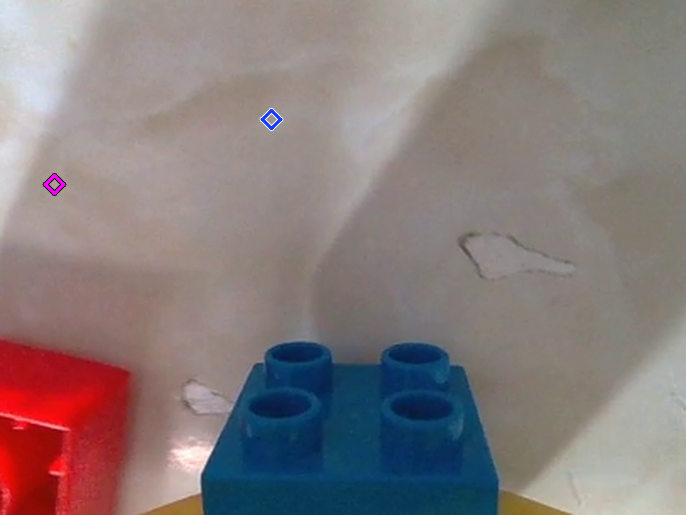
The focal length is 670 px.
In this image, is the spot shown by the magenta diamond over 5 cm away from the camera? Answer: Yes
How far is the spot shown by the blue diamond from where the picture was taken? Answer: Around 9.7 cm
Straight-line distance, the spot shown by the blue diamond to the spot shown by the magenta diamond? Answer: Around 3.6 cm
